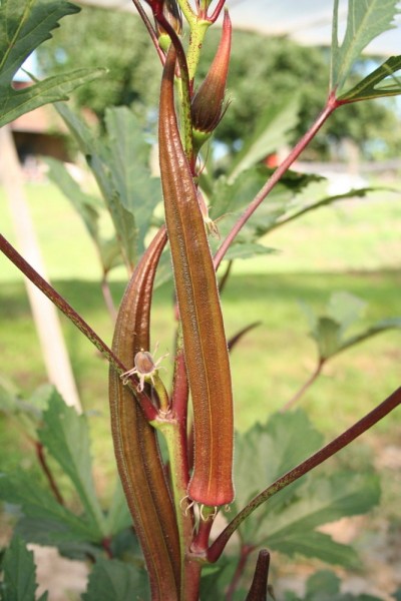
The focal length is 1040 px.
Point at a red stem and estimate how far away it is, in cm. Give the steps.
Position in the image: (277, 176)
Endpoints: (215, 266), (335, 98)
Size in pixels = sqrt((335 - 215)^2 + (266 - 98)^2) = 206 px
Physical size: about 8.2 cm
Distance from the camera = focal length * physical size / size in pixels = 1040 * 8.2 / 206 = 41.4 cm
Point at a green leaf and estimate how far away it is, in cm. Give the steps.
Position in the image: (101, 178)
Endpoints: (63, 102), (133, 264)
Size in pixels = sqrt((133 - 63)^2 + (264 - 102)^2) = 176 px
Physical size: about 7.9 cm
Distance from the camera = focal length * physical size / size in pixels = 1040 * 7.9 / 176 = 46.7 cm
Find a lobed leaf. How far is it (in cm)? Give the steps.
Position in the image: (299, 496)
Endpoints: (253, 428), (349, 564)
Size in pixels = sqrt((349 - 253)^2 + (564 - 428)^2) = 166 px
Physical size: about 9.4 cm
Distance from the camera = focal length * physical size / size in pixels = 1040 * 9.4 / 166 = 58.9 cm
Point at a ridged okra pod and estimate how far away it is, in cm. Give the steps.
Position in the image: (195, 313)
Endpoints: (171, 48), (224, 501)
Size in pixels = sqrt((224 - 171)^2 + (501 - 48)^2) = 456 px
Physical size: about 16.5 cm
Distance from the camera = focal length * physical size / size in pixels = 1040 * 16.5 / 456 = 37.6 cm
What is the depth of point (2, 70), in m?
0.391
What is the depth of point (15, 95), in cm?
39.2
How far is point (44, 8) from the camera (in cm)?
39.3
